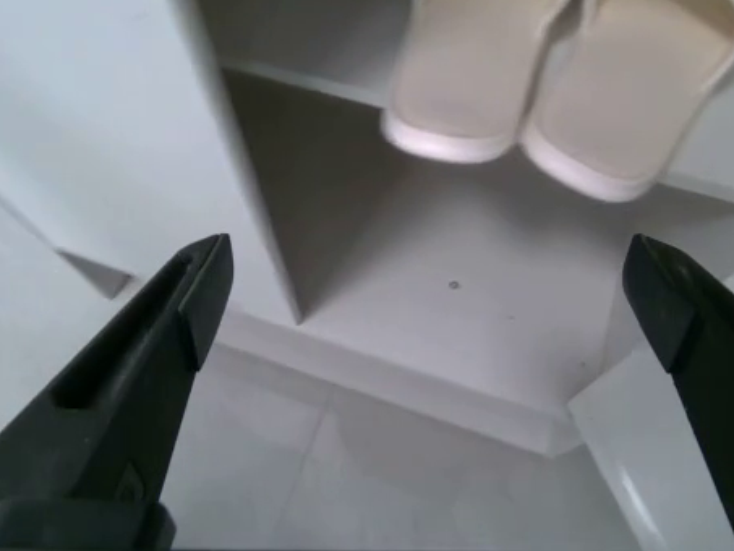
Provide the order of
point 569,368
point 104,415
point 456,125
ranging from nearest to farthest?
point 104,415
point 456,125
point 569,368

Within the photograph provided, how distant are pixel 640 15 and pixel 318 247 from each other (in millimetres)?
336

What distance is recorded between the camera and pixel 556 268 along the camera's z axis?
50.2 centimetres

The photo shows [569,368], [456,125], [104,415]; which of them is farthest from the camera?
[569,368]

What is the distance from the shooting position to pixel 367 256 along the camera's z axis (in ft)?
1.730

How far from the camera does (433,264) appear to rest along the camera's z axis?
51.7 centimetres

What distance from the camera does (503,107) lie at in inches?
11.35

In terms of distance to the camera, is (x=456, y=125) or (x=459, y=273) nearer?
(x=456, y=125)

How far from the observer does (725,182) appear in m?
0.260

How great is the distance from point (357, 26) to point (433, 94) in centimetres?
8.9

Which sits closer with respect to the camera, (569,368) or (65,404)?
(65,404)

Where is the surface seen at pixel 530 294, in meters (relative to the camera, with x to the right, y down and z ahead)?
(0.156, 0.017, 0.496)

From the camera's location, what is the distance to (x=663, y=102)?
28.7cm

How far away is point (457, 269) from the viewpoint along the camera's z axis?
51.2 cm

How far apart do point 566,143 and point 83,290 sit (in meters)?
0.619

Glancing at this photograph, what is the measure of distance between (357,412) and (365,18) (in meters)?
0.420

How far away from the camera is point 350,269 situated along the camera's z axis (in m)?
0.523

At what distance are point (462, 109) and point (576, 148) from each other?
0.064 metres

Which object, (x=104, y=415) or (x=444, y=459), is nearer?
(x=104, y=415)

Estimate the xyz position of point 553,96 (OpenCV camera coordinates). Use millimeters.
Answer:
(105, -101, 293)

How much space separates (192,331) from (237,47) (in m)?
0.292

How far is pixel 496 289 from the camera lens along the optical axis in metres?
0.501

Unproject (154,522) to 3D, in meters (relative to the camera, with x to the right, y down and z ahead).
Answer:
(-0.025, 0.029, 0.064)
